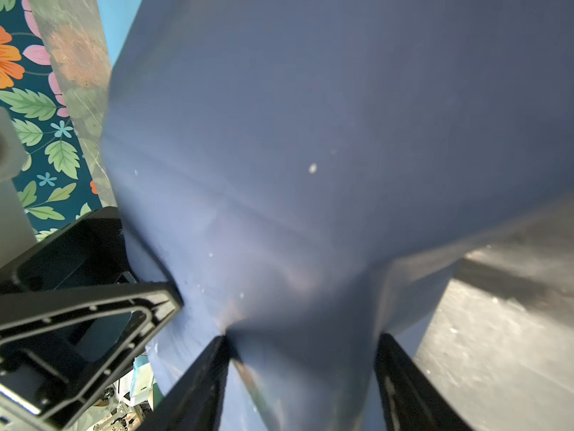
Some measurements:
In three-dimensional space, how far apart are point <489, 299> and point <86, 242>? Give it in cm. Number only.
22.8
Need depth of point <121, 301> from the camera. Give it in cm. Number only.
11.2
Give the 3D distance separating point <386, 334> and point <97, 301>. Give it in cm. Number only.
11.7
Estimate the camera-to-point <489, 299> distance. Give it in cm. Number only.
9.6
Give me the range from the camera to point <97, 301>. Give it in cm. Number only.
10.6
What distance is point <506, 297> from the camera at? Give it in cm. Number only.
9.2
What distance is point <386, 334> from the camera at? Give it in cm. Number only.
8.9
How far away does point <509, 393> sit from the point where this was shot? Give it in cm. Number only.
10.4
